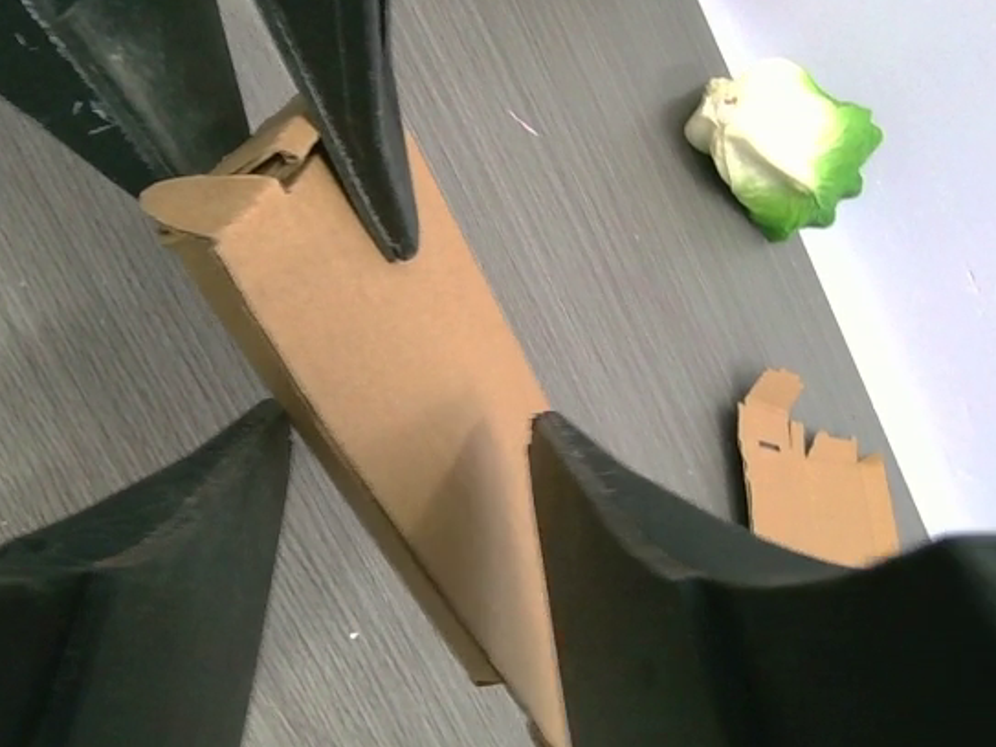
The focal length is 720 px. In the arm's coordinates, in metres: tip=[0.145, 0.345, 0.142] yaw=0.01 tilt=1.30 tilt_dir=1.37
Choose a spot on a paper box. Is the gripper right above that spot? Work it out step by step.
Paper box: pixel (395, 364)
Going straight down, the gripper lands at: (407, 421)
Gap right in the picture ≈ -0.013 m
Gap up in the picture ≈ 0.006 m
Picture right, in the arm's axes = (cos(yaw), sin(yaw)) = (cos(0.01), sin(0.01)) = (1.000, 0.010)
Picture up, in the arm's axes = (-sin(yaw), cos(yaw)) = (-0.010, 1.000)
Move = gap right × picture right + gap up × picture up = -0.013 × (1.000, 0.010) + 0.006 × (-0.010, 1.000) = (-0.013, 0.006) m
Target = tip + move = (0.145, 0.345) + (-0.013, 0.006) = (0.132, 0.351) m
Length of the move = √((-0.013)² + 0.006²) = 0.014 m
Lined up (within 0.02 m)? 0.014 < 0.02, so yes
